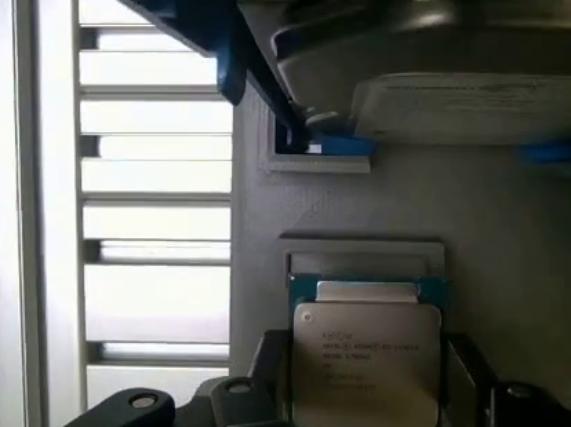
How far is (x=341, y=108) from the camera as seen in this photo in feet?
0.340

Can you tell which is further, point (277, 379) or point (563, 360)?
point (563, 360)

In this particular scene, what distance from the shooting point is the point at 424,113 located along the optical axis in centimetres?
10.7

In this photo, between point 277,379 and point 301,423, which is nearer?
point 277,379

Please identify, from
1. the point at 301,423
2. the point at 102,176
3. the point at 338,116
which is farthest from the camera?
the point at 102,176

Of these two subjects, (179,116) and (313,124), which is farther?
(179,116)

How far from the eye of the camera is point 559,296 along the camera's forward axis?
190 millimetres

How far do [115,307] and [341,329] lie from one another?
107 mm

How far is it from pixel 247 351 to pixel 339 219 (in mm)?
59

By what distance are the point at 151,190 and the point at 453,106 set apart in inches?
5.44

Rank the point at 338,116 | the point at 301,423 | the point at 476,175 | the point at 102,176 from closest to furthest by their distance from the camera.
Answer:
1. the point at 338,116
2. the point at 301,423
3. the point at 476,175
4. the point at 102,176

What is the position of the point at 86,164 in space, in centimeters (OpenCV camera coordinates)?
(-7.6, -1.9, 21.1)

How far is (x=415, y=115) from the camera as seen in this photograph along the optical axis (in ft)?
0.360

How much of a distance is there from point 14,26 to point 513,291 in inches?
8.21

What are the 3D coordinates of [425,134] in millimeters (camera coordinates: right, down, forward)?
(39, -22, 149)

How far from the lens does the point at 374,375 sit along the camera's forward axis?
14.3 cm

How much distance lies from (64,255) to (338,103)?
154mm

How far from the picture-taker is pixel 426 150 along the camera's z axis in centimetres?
18.9

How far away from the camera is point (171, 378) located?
21.5cm

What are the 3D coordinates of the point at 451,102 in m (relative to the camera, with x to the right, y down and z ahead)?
(0.029, -0.019, 0.092)

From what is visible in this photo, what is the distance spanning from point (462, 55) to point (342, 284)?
0.100m

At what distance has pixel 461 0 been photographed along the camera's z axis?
0.155ft

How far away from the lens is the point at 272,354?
0.430 ft
